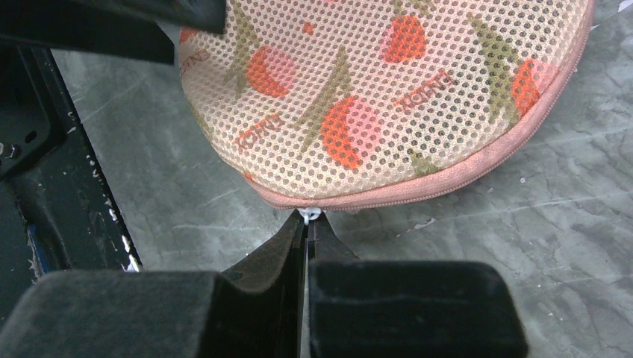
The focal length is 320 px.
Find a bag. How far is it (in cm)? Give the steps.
Position in the image: (366, 100)
Endpoints: (190, 104), (552, 104)
Apparent size = 552 - 190 = 362 px
True size ≈ 14.0 cm
Depth = focal length · true size / apparent size = 320 · 14.0 / 362 = 12.4 cm
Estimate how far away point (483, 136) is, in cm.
11.0
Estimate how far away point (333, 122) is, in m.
0.123
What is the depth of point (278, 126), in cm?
12.7
